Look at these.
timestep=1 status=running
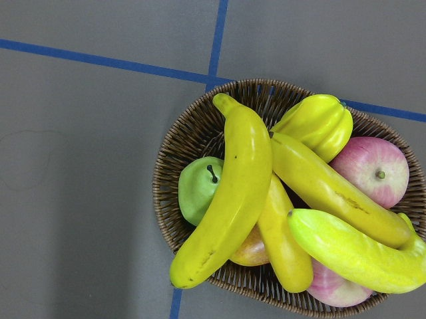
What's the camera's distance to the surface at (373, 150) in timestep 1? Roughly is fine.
about 301 millimetres
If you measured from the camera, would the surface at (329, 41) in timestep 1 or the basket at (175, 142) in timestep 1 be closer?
the basket at (175, 142) in timestep 1
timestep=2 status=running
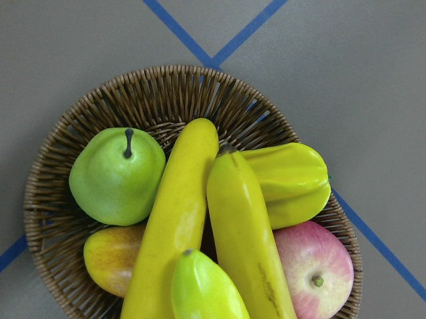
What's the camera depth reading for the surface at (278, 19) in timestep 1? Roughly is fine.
about 372 millimetres
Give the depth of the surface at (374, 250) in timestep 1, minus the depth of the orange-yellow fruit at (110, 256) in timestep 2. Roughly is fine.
42 millimetres
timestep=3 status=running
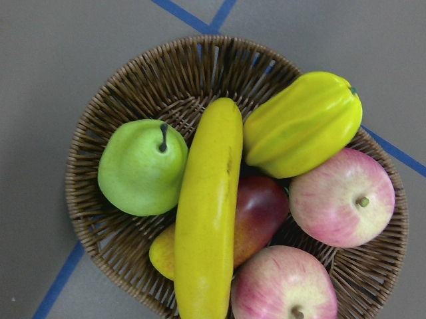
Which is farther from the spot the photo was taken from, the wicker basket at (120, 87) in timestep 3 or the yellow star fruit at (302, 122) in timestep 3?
the wicker basket
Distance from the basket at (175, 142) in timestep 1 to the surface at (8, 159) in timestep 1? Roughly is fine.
about 193 millimetres
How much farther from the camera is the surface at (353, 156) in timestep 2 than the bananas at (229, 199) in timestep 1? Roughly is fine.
74 millimetres
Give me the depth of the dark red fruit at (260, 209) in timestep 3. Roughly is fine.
about 228 millimetres
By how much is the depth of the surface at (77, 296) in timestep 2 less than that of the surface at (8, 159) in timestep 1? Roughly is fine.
128 millimetres
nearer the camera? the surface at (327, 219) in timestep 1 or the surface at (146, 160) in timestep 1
the surface at (327, 219) in timestep 1
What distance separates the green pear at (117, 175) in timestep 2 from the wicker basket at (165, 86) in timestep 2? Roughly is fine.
about 96 millimetres
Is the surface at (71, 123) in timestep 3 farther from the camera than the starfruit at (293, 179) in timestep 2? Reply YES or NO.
YES
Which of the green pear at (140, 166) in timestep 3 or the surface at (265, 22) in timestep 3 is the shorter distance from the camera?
the green pear at (140, 166) in timestep 3
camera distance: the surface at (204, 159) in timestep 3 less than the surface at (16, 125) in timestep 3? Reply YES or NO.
YES
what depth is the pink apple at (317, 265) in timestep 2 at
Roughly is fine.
about 219 millimetres
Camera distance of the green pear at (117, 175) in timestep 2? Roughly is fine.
about 200 millimetres
